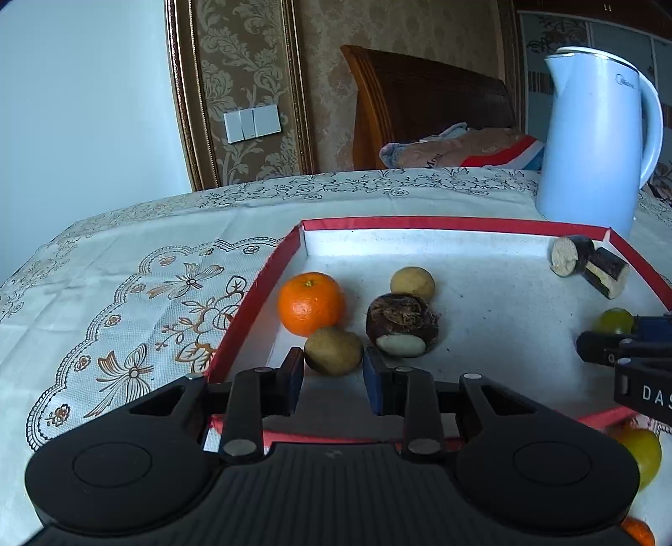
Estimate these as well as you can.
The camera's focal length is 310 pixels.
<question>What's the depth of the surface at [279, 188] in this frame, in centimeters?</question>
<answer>That's 49.3 centimeters.</answer>
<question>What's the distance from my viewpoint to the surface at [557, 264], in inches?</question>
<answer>The surface at [557, 264] sits about 8.8 inches away.</answer>
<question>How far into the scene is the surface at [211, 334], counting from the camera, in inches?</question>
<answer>I'd estimate 8.2 inches.</answer>
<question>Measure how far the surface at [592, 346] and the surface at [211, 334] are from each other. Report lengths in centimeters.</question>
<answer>The distance is about 24.9 centimeters.</answer>
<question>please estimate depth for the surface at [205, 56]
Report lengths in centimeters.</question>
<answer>I'd estimate 62.9 centimeters.</answer>
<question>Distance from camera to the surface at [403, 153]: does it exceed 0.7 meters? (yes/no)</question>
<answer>yes</answer>
